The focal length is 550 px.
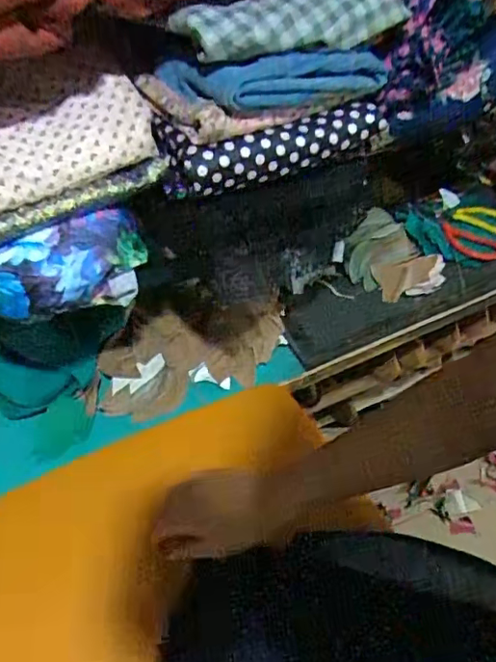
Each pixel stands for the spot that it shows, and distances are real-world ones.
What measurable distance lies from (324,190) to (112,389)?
39.8 cm

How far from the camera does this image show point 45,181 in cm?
53.8

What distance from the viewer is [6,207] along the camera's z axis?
0.537 m

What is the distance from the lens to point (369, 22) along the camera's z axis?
0.535 meters

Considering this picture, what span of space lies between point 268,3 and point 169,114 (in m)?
0.133

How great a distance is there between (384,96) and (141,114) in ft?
0.881

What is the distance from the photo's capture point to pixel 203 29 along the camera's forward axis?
0.489 meters

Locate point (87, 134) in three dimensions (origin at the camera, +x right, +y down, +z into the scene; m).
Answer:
(-0.156, -0.191, 0.551)

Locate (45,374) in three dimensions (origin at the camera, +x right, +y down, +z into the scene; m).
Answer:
(-0.290, 0.063, 0.793)

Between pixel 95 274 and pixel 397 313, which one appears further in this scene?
pixel 397 313

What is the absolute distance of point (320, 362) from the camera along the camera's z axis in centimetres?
80.4

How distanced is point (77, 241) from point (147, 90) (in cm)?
16.7

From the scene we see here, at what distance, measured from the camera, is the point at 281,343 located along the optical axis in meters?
0.816

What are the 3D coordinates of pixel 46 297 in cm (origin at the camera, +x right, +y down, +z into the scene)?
(-20.2, -3.3, 56.1)

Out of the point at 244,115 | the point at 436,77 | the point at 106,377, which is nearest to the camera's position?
the point at 244,115

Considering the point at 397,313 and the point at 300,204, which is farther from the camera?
the point at 397,313

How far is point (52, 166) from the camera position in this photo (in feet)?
1.765

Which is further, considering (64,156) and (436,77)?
(436,77)

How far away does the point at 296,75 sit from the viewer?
534mm

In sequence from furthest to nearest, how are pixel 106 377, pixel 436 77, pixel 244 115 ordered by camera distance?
pixel 106 377 → pixel 436 77 → pixel 244 115

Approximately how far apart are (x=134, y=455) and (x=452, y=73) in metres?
0.597

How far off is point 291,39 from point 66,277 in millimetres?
310

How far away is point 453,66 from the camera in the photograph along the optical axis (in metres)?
0.665
